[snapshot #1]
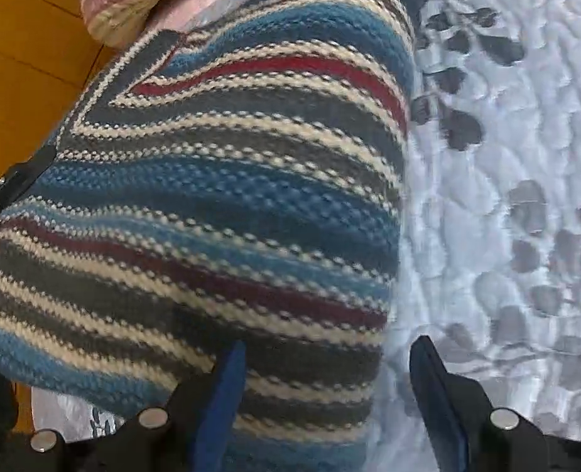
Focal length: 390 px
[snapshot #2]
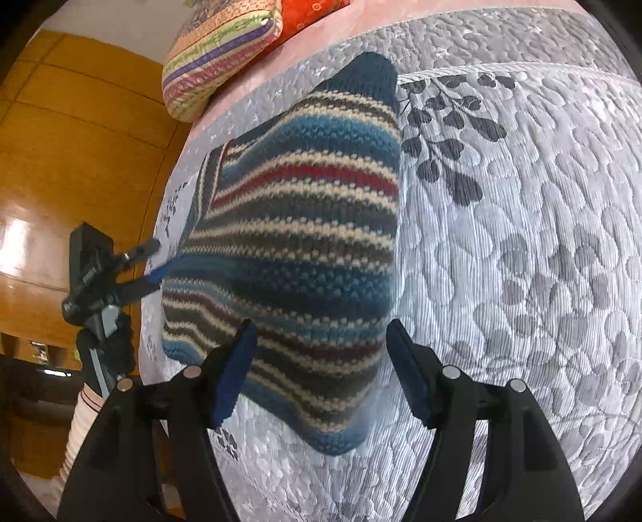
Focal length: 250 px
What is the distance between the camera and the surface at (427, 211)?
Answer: 0.162 m
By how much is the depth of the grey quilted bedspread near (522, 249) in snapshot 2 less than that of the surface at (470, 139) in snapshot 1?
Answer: 0.065 m
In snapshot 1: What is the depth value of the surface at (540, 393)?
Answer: 0.126 m
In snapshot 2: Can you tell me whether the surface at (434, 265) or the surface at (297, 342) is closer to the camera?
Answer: the surface at (297, 342)
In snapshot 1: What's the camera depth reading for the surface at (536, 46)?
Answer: 0.166 m
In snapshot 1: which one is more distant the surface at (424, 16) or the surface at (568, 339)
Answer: the surface at (424, 16)
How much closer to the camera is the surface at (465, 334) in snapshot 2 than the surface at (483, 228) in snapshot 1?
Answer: 0.036 m
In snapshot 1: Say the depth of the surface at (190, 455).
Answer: 0.069 m
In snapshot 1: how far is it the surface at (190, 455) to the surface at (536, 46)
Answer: 0.241 m
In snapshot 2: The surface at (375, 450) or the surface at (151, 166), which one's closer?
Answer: the surface at (375, 450)
